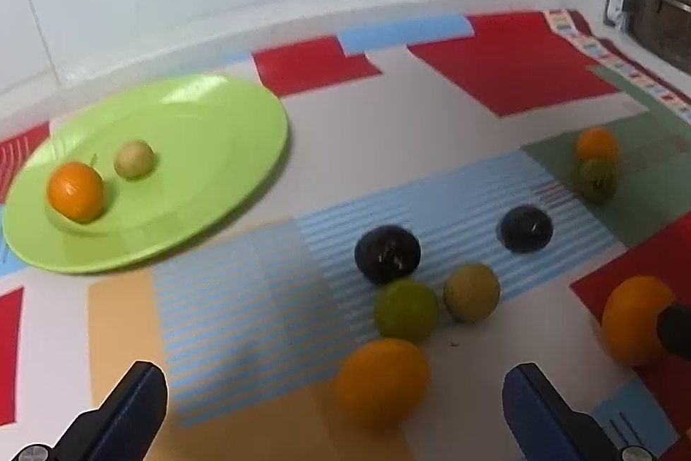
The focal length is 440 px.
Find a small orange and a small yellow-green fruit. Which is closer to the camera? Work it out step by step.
Small orange: pixel (73, 185), depth ≈ 22.7 cm
Small yellow-green fruit: pixel (471, 294), depth ≈ 17.8 cm
Compare the depths: 17.8 < 22.7
Answer: small yellow-green fruit
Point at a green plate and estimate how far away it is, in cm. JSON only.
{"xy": [215, 133], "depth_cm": 30.1}
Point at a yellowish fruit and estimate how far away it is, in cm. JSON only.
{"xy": [135, 155], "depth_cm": 26.0}
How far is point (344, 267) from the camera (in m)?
0.22
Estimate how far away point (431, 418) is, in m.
0.16
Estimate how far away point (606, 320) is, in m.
0.16
